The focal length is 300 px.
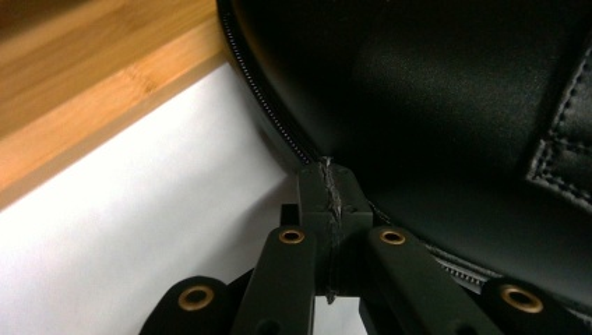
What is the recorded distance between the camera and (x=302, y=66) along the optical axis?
10.2 cm

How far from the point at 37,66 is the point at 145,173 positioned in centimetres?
7.6

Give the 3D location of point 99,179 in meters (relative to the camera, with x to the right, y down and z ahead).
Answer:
(-0.081, 0.005, 0.124)

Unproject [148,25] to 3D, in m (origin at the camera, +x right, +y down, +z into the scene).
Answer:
(-0.074, -0.072, 0.152)

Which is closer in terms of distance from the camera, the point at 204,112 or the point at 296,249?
the point at 296,249

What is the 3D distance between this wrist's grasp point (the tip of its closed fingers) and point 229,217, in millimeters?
41

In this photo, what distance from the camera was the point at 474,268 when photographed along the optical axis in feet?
0.284

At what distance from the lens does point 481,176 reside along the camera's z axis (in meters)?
0.082

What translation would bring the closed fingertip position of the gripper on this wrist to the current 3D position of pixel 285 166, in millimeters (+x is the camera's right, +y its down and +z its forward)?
(-14, -7, 10)

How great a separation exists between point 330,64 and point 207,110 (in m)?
0.061

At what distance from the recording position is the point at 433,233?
91 mm

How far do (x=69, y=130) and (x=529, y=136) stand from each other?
165 mm

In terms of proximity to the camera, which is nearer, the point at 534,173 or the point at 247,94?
the point at 534,173

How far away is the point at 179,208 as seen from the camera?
122mm

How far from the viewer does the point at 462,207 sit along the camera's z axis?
0.278 ft

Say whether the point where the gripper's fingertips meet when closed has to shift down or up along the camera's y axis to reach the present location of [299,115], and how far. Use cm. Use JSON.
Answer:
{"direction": "up", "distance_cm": 2.6}

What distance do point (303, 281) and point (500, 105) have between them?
75mm

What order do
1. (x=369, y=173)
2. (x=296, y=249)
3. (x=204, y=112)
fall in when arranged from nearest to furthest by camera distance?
(x=296, y=249) < (x=369, y=173) < (x=204, y=112)

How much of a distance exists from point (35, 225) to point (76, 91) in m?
0.059

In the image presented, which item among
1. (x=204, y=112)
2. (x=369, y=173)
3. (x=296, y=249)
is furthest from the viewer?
(x=204, y=112)

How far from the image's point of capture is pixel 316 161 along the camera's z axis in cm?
11.0

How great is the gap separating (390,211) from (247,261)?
2.27 inches

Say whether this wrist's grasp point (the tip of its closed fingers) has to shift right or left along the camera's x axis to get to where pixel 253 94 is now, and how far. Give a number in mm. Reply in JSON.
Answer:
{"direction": "left", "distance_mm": 27}

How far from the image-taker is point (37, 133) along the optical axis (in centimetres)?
12.1

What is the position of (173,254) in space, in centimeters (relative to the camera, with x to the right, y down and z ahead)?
(-4.6, 3.4, 11.5)

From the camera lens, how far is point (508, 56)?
0.087 meters

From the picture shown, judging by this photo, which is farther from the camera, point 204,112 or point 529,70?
point 204,112
